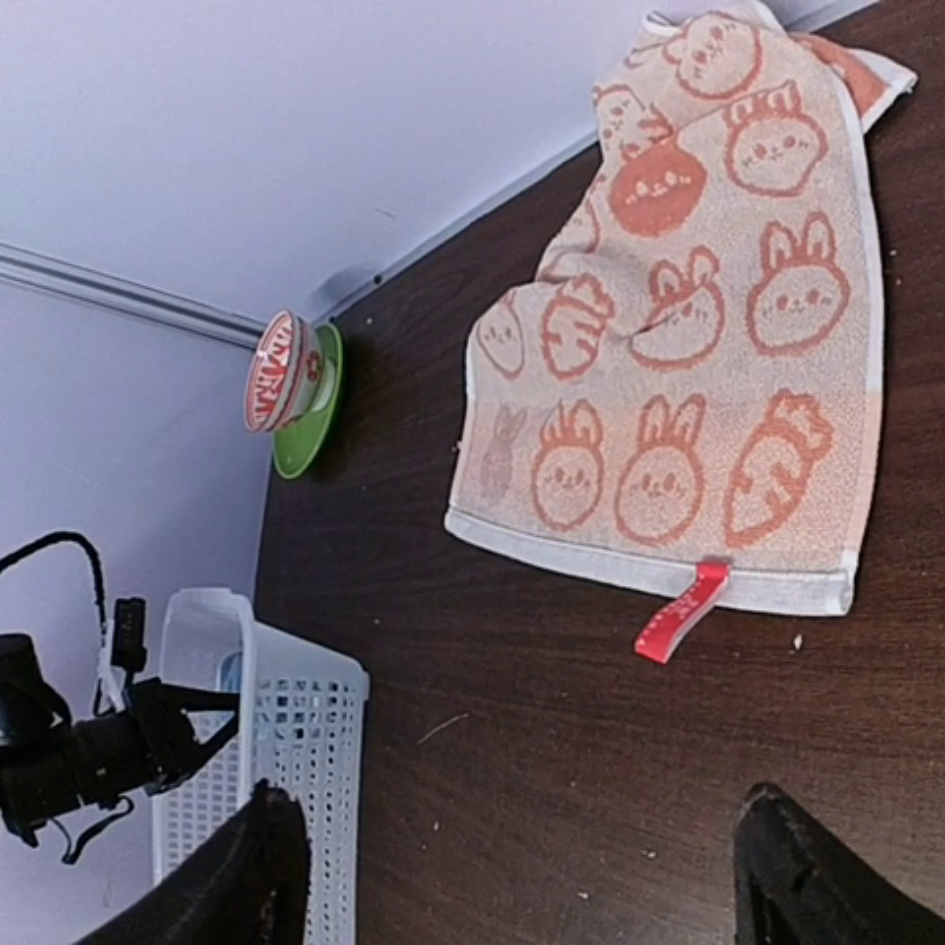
<question>Vertically in the frame, which direction is the towel at pixel x=674, y=394 from the red tag: down or up?</question>
<answer>Up.</answer>
<question>does moving the white basket at pixel x=306, y=693 to the red tag mean bringing it closer to the camera or farther from the camera?</question>
<answer>Closer.</answer>
<question>Along the image's horizontal axis, which side of the jaws does the white basket at pixel x=306, y=693 fall on?</question>
<answer>Left.</answer>
<question>Assuming the towel at pixel x=674, y=394 stays put, should the white basket at pixel x=306, y=693 be carried down or up in the picture to reach it?</question>
<answer>Up.</answer>
<question>For the towel at pixel x=674, y=394, the stationary target, which direction must the white basket at pixel x=306, y=693 be moved horizontally in the image?</question>
<answer>Right.</answer>
<question>Horizontally in the photo, is the path from the red tag to the white basket at pixel x=306, y=693 to the right or to the left?</question>
<answer>Left.</answer>
